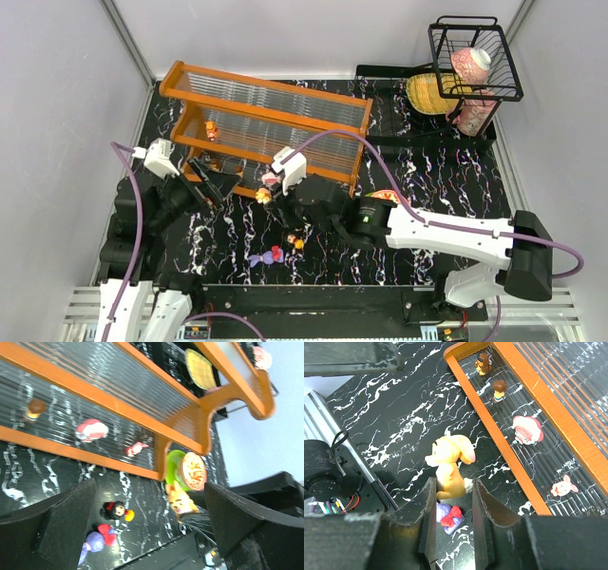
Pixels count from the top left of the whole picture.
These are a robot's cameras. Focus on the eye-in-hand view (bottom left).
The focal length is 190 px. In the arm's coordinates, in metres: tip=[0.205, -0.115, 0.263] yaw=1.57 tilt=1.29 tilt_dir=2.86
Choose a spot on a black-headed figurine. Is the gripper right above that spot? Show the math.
Black-headed figurine: pixel (116, 511)
Spot straight below the gripper: (51, 500)
Gap right in the image ≈ 0.120 m
Gap up in the image ≈ -0.015 m
Image right, in the arm's axes = (cos(yaw), sin(yaw)) = (cos(1.57), sin(1.57)) = (0.001, 1.000)
Image up, in the arm's axes = (-sin(yaw), cos(yaw)) = (-1.000, 0.001)
Move = gap right · image right + gap up · image up = 0.120 · (0.001, 1.000) + (-0.015) · (-1.000, 0.001) = (0.015, 0.120) m
Goal = tip + move = (0.205, -0.115) + (0.015, 0.120) = (0.220, 0.005) m
Distance to move = √(0.015² + 0.120²) = 0.121 m
Lined up (within 0.02 m)? 0.121 ≥ 0.02, so no
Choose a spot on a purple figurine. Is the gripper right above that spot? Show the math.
Purple figurine: pixel (95, 541)
Spot straight below the gripper: (51, 500)
Gap right in the image ≈ 0.078 m
Gap up in the image ≈ -0.071 m
Image right, in the arm's axes = (cos(yaw), sin(yaw)) = (cos(1.57), sin(1.57)) = (0.001, 1.000)
Image up, in the arm's axes = (-sin(yaw), cos(yaw)) = (-1.000, 0.001)
Move = gap right · image right + gap up · image up = 0.078 · (0.001, 1.000) + (-0.071) · (-1.000, 0.001) = (0.071, 0.078) m
Goal = tip + move = (0.205, -0.115) + (0.071, 0.078) = (0.276, -0.037) m
Distance to move = √(0.071² + 0.078²) = 0.105 m
Lined up (within 0.02 m)? 0.105 ≥ 0.02, so no
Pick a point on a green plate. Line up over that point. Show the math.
Green plate: pixel (171, 468)
Spot straight below the gripper: (51, 500)
Gap right in the image ≈ 0.314 m
Gap up in the image ≈ 0.116 m
Image right, in the arm's axes = (cos(yaw), sin(yaw)) = (cos(1.57), sin(1.57)) = (0.001, 1.000)
Image up, in the arm's axes = (-sin(yaw), cos(yaw)) = (-1.000, 0.001)
Move = gap right · image right + gap up · image up = 0.314 · (0.001, 1.000) + 0.116 · (-1.000, 0.001) = (-0.116, 0.314) m
Goal = tip + move = (0.205, -0.115) + (-0.116, 0.314) = (0.089, 0.199) m
Distance to move = √((-0.116)² + 0.314²) = 0.335 m
Lined up before the move (within 0.02 m)? 0.335 ≥ 0.02, so no
